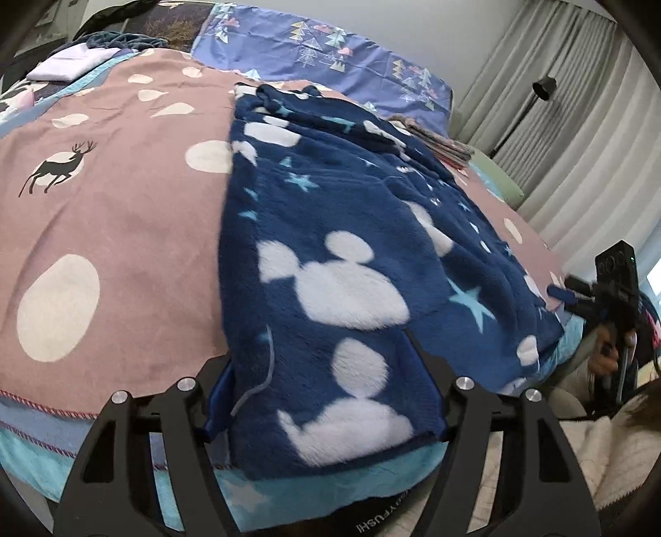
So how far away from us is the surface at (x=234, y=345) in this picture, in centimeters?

10.0 cm

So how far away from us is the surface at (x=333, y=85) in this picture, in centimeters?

102.5 cm

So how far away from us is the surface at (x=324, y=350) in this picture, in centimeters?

10.9 cm

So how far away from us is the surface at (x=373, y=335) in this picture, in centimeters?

12.2 cm

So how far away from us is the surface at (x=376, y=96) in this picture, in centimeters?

112.0 cm

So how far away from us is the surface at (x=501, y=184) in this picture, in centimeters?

107.5 cm

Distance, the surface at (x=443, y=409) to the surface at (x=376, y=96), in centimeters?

145.1 cm

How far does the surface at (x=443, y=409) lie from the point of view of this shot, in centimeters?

6.8 cm

